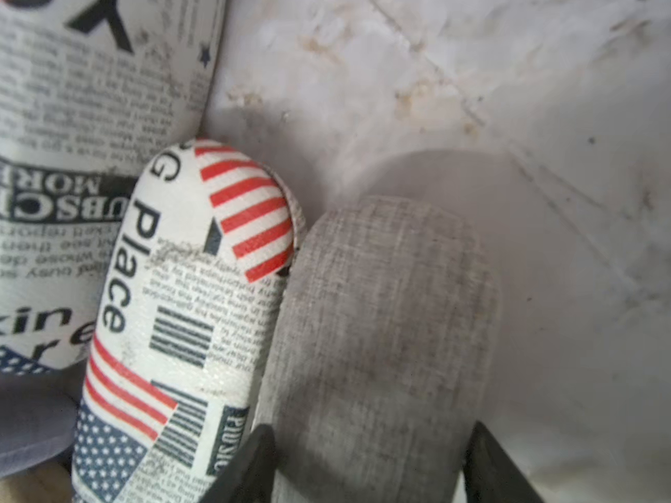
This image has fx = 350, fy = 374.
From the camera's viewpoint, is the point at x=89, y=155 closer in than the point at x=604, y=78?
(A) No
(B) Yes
(A) No
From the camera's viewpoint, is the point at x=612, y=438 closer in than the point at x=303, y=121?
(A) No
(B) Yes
(B) Yes
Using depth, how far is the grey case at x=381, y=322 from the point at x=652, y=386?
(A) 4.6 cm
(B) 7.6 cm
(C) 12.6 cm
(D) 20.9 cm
(B) 7.6 cm
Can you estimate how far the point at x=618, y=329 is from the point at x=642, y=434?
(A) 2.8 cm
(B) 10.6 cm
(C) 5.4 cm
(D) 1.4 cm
(A) 2.8 cm
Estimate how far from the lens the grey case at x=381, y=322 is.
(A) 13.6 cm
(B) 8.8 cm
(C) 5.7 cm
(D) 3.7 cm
(B) 8.8 cm
